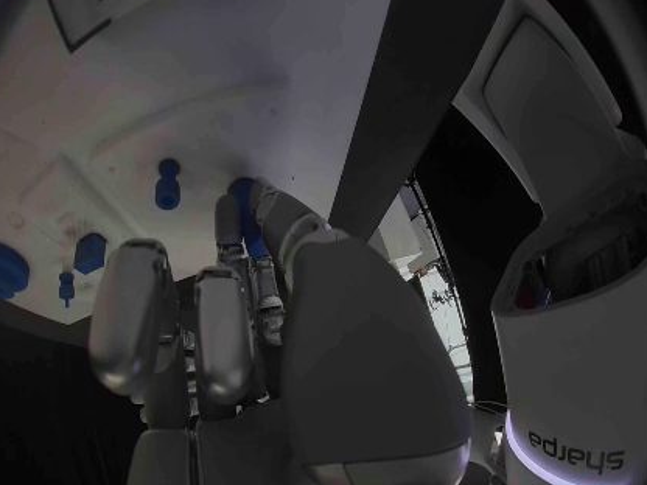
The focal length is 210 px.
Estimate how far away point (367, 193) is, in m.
0.217
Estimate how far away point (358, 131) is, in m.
0.136
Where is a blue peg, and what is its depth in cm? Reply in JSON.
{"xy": [167, 181], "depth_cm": 8.9}
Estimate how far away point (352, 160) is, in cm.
16.2
